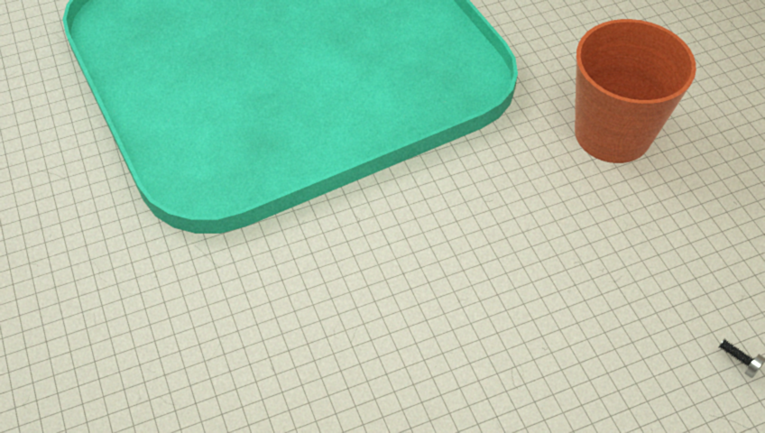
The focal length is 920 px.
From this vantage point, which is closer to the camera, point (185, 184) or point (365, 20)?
point (185, 184)

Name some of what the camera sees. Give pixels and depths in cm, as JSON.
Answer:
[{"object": "bolt", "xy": [743, 358], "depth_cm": 57.2}]

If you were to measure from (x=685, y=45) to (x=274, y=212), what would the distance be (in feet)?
1.010

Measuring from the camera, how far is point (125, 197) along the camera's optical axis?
0.657m

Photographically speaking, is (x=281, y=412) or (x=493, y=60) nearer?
(x=281, y=412)

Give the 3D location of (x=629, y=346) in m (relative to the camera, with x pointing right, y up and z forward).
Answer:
(0.158, -0.083, 0.588)

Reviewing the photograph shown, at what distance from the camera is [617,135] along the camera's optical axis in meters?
0.644

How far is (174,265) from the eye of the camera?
2.045 ft

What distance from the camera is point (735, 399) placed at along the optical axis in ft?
1.861

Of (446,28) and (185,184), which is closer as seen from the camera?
(185,184)

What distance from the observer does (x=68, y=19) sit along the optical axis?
2.446ft

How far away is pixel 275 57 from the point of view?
73.5 cm

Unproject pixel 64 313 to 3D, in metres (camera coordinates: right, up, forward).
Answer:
(-0.208, -0.063, 0.601)

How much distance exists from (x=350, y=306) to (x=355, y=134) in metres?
0.146

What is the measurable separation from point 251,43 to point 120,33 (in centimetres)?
10.8

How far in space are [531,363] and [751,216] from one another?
20.2cm

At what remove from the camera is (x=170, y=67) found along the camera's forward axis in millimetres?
728

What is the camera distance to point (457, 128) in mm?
679
